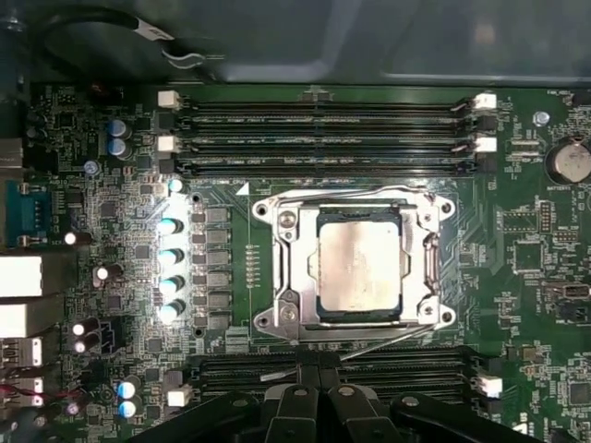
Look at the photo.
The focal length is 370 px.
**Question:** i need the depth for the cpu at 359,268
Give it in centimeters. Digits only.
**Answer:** 18.0

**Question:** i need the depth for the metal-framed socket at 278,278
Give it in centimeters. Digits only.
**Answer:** 18.1

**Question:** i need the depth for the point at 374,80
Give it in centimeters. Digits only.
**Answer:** 18.5

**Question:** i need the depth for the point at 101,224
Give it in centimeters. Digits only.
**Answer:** 18.0

